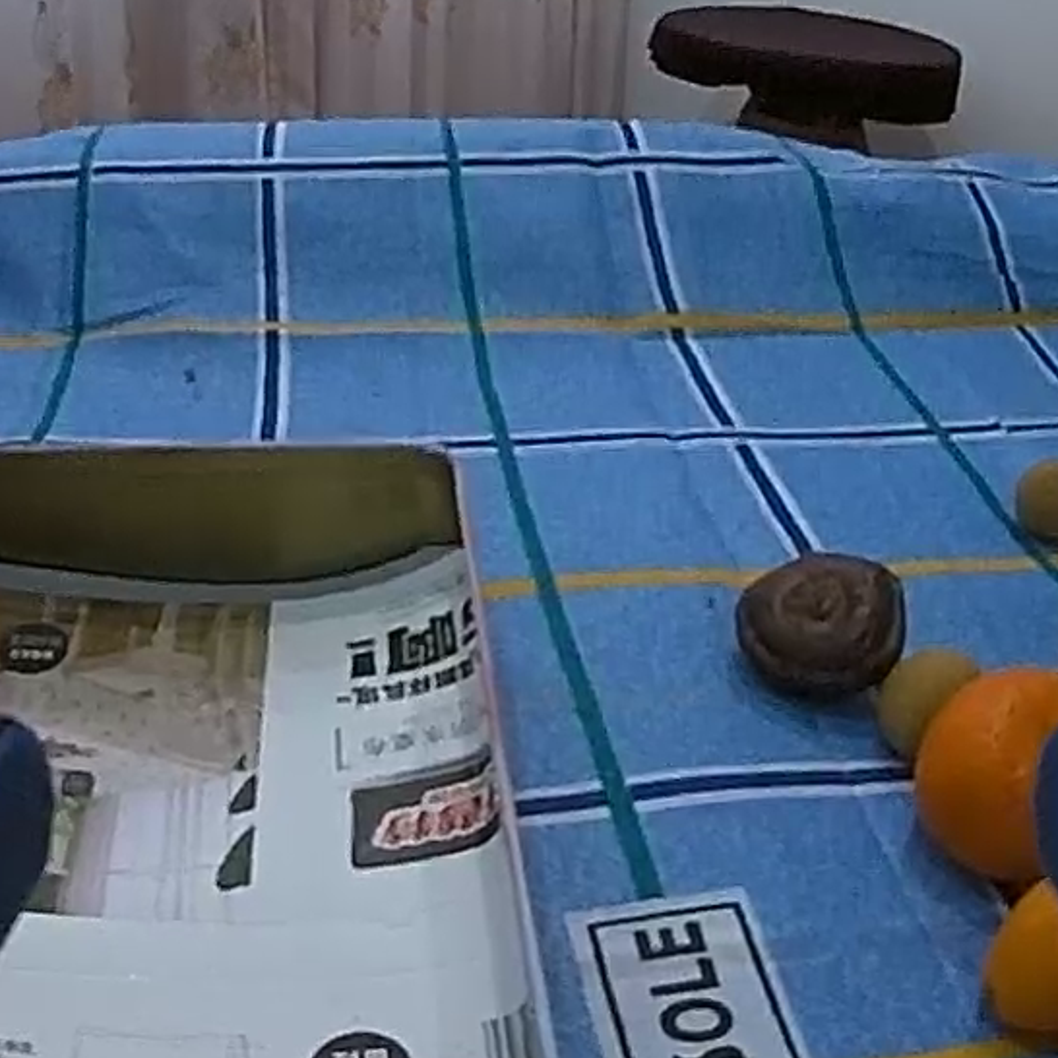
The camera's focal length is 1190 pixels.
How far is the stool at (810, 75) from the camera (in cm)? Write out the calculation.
Actual size: about 58.2 cm
Edges: (650, 46), (955, 102)
Size in the image = sqrt((955 - 650)^2 + (102 - 46)^2) = 310 px
Depth = focal length * actual size / size in the image = 1190 * 58.2 / 310 = 223.4 cm
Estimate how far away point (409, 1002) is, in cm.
19.6
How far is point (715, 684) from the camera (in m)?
0.283
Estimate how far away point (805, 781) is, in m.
0.253
